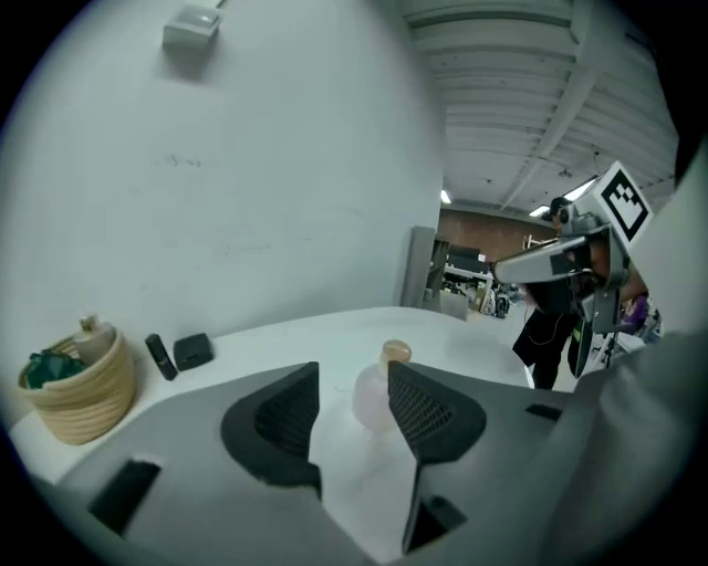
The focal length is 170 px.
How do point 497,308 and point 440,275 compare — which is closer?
point 440,275

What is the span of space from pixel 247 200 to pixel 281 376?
332 millimetres

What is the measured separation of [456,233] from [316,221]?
5157 millimetres

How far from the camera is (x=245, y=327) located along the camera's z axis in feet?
1.076

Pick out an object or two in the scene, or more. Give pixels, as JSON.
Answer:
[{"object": "pale bottle", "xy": [371, 397]}]

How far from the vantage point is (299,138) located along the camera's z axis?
1.006 ft

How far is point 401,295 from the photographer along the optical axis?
114.3cm

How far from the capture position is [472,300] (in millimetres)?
2333

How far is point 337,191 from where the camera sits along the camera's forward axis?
452 millimetres

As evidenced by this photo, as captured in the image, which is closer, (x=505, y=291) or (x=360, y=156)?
(x=360, y=156)

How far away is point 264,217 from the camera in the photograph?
311 mm

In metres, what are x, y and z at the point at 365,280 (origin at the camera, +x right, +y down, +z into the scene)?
(0.047, -0.008, 0.700)

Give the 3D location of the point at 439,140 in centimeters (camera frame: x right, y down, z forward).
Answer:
(81.0, -134.7, 120.7)

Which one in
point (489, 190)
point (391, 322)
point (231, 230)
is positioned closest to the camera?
point (231, 230)

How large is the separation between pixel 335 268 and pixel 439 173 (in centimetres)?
160.5

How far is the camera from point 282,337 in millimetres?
318

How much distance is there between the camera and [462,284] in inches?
125.72

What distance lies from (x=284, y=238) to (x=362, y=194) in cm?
33.1
